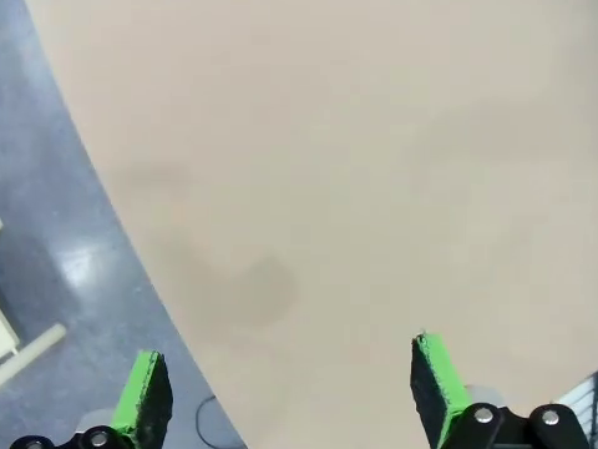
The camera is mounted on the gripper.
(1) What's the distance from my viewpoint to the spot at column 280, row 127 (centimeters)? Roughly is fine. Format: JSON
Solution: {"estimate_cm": 30}
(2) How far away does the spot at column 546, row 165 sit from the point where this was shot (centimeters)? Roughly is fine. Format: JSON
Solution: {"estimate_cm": 32}
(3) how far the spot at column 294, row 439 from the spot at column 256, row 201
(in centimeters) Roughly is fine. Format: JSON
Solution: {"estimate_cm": 20}
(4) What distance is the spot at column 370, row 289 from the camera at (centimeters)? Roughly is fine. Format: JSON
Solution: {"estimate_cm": 33}
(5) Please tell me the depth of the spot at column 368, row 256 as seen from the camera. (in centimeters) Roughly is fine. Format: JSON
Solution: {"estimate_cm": 32}
